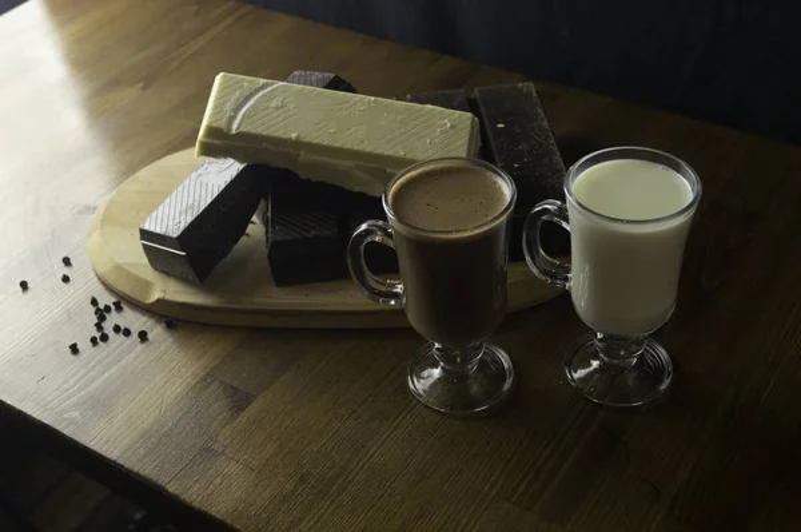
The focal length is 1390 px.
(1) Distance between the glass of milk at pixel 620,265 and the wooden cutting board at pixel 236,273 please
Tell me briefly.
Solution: It's about 272 mm.
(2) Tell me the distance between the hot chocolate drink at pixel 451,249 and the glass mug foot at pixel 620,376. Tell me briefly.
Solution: 140 mm or so.
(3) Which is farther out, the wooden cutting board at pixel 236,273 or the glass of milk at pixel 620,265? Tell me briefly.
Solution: The wooden cutting board is the more distant one.
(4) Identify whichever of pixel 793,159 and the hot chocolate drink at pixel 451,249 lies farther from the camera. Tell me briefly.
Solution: Pixel 793,159 is deeper.
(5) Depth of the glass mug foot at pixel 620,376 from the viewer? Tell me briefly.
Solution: Roughly 823 mm from the viewpoint.
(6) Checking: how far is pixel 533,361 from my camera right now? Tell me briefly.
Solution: I'd estimate 840 mm.
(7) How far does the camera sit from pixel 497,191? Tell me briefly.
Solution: 788 mm from the camera.
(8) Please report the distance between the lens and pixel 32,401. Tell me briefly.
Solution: Maybe 845 mm.
